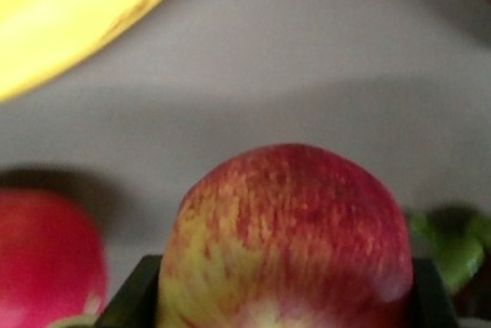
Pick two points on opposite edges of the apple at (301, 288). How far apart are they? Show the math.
Physical span ≈ 5.9 cm
Edge pixels: (159, 288), (410, 288)
Apparent span = 410 - 159 = 251 px
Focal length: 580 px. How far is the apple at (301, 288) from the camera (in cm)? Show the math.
Depth = focal length * physical span / apparent span = 580 * 5.9 / 251 = 13.6 cm
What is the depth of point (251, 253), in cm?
12.9
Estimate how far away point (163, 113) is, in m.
0.230
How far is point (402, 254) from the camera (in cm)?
14.1
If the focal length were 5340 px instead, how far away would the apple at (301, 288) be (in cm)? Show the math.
Depth = focal length * physical span / apparent span = 5340 * 5.9 / 251 = 125.5 cm
